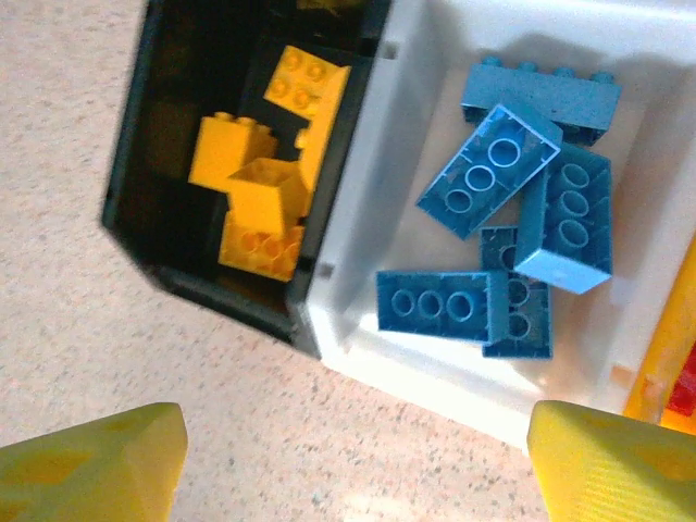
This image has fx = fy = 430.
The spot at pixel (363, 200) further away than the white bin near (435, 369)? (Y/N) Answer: N
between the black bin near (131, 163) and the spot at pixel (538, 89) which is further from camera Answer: black bin near (131, 163)
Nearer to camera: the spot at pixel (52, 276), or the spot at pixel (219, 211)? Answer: spot at pixel (219, 211)
